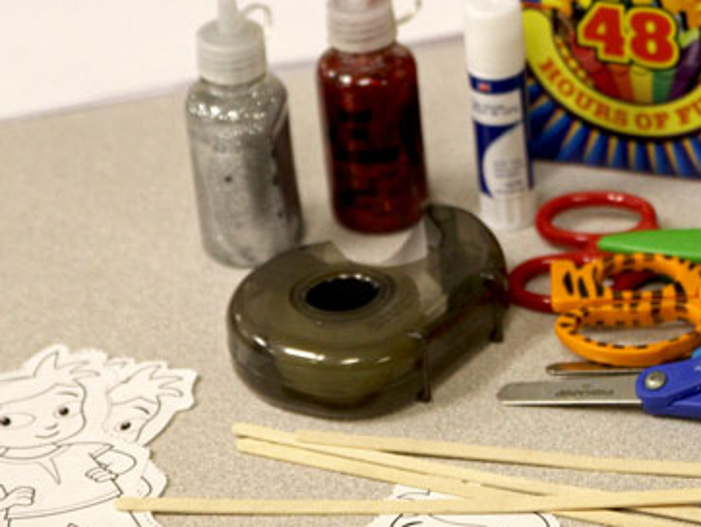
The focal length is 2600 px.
What's the distance to the paper cutout of child at (134, 429) from the camera position? Tell me briefly.
Roughly 81.4 centimeters from the viewpoint.

please estimate depth for the silver glitter glue bottle at (241, 142)
Tell me briefly.
Its depth is about 86.1 centimeters.

Find the distance between the wooden craft stick at (428, 504) and the camera. Tell me briefly.
Estimated at 77.9 centimeters.

What is the depth value of the black tape dispenser at (368, 320)? Tell me briefly.
Roughly 82.1 centimeters.

How far is the paper cutout of child at (134, 429) from the spot at (392, 450)? Tell me briefly.
My estimate is 8.3 centimeters.

More than 34 centimeters between the camera and the spot at (700, 312)?
yes

Tell me if the spot at (392, 450) is nearer to the camera than 40 centimeters.
no

